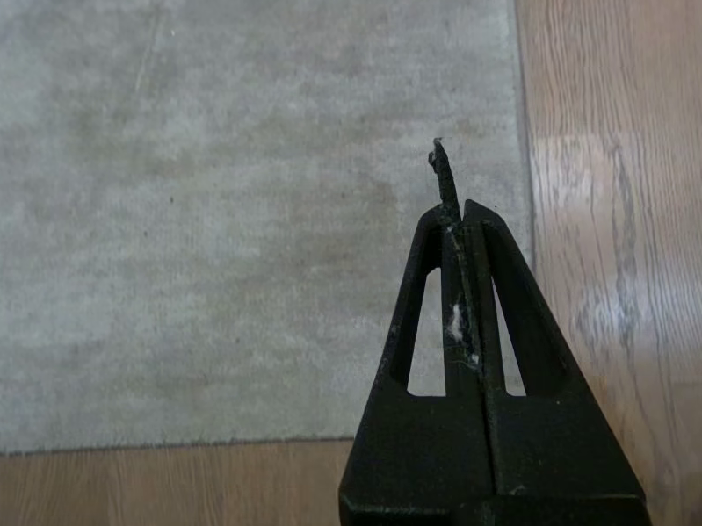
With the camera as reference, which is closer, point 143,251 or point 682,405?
point 682,405

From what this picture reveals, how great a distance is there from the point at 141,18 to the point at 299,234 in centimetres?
34.3

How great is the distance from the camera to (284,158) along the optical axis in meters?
0.69

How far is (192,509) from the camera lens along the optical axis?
0.66 meters

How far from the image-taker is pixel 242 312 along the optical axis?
670 mm

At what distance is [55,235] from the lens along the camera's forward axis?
2.334 ft

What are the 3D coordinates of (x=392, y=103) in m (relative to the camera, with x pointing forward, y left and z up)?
(0.678, -0.050, 0.192)

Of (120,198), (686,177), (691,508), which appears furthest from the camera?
(120,198)

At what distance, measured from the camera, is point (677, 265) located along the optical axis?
0.62 meters

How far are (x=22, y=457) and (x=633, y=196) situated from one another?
776 mm

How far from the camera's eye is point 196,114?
0.71 metres

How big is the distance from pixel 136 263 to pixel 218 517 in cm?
30.4

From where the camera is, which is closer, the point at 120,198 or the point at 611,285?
the point at 611,285

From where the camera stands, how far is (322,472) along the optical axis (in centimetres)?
64.4

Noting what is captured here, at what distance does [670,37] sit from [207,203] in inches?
23.41

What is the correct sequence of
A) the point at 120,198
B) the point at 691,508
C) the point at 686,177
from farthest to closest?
the point at 120,198
the point at 686,177
the point at 691,508

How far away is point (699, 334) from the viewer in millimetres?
606

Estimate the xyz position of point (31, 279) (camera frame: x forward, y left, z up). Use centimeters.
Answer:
(71.3, 37.5, -1.9)

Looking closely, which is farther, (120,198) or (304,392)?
(120,198)

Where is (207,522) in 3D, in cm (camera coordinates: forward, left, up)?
(65.7, 15.7, -28.9)

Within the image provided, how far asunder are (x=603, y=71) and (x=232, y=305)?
1.708ft

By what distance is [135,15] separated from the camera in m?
0.73

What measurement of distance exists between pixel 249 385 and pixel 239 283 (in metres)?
0.12
